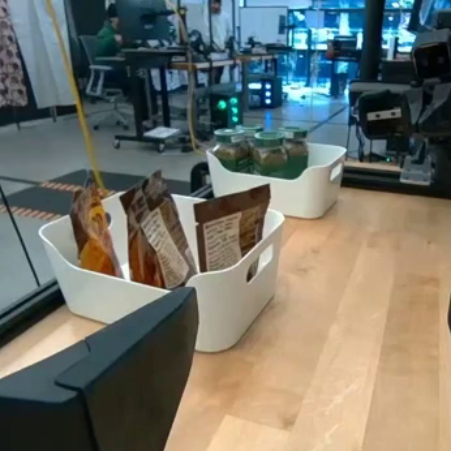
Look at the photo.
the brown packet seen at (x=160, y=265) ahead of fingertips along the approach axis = 20.7 cm
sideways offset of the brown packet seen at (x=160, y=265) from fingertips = 10.8 cm left
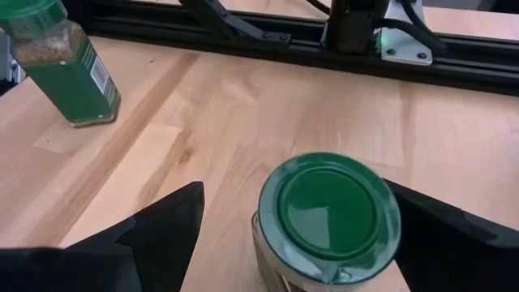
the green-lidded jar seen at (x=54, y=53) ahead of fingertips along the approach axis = 11.3 cm
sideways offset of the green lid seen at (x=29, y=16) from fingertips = 16.8 cm left
